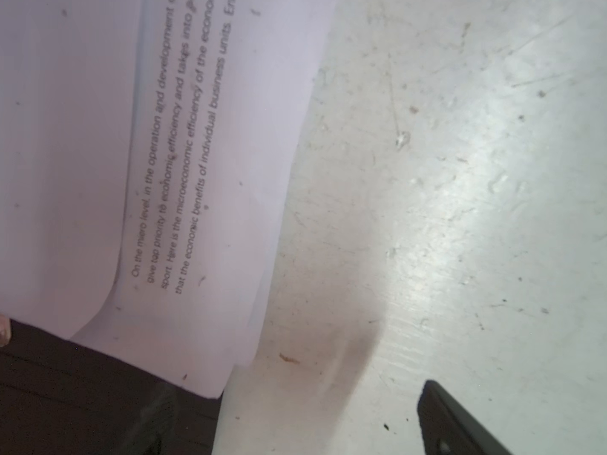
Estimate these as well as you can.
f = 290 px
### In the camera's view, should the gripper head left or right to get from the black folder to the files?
right

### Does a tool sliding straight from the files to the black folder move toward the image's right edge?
no

